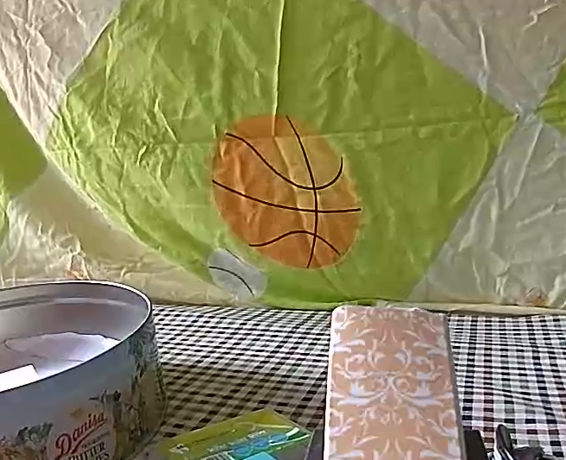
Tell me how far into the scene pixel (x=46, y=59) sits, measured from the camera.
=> Approximately 59.0 cm.
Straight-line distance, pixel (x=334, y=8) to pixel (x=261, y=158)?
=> The distance is about 17.1 cm.
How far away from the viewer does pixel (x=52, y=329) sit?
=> It's 46.0 cm away.
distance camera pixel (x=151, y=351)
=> Around 32.1 cm.
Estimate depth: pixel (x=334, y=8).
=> Close to 50.7 cm.
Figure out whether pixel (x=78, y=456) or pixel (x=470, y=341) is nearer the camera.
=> Going with pixel (x=78, y=456).
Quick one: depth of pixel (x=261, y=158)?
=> That's 54.3 cm.
